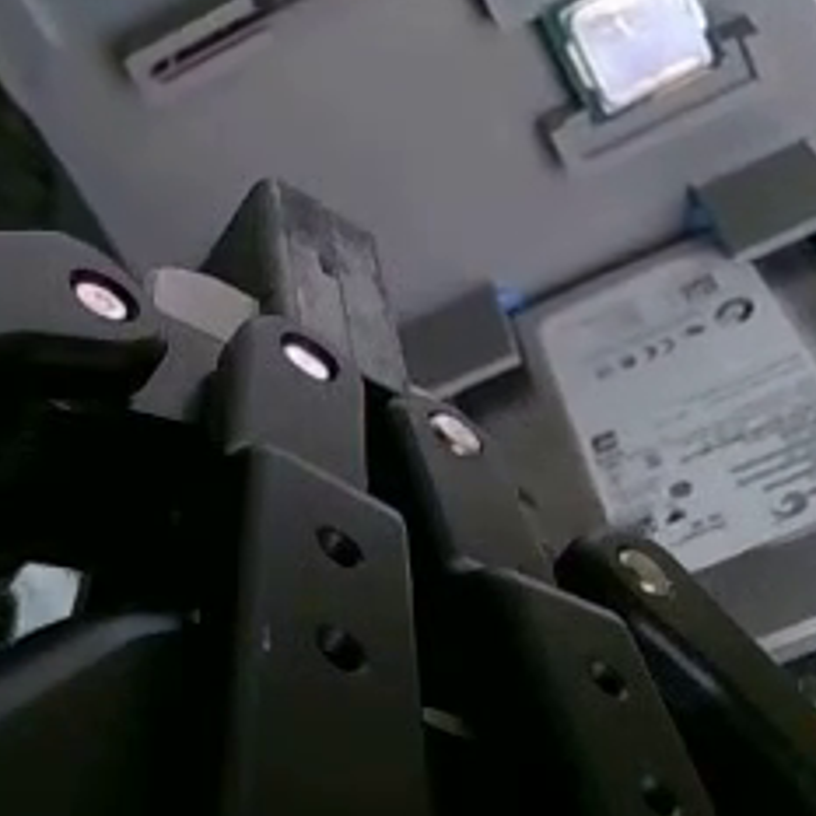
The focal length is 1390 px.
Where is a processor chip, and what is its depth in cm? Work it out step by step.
Location: (632, 36)
Endpoints: (568, 70), (699, 4)
Span in pixels = √((699 - 568)² + (70 - 4)²) = 147 px
Actual span ≈ 3.5 cm
Distance = focal length × actual span / span in pixels = 1390 × 3.5 / 147 = 33.1 cm
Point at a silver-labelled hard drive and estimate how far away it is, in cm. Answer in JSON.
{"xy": [716, 404], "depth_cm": 33.0}
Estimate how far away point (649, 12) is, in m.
0.342
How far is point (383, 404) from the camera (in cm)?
12.8
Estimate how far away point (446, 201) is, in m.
0.382
